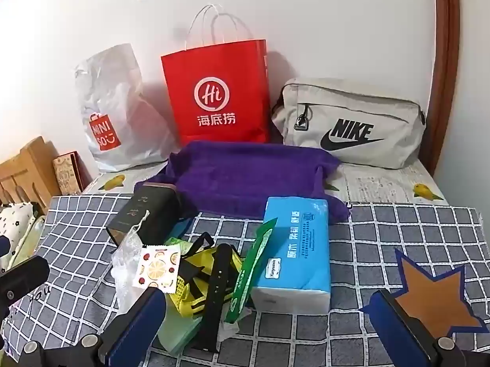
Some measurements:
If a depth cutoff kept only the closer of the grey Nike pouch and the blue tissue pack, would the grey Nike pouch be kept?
no

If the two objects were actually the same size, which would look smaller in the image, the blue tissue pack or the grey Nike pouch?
the grey Nike pouch

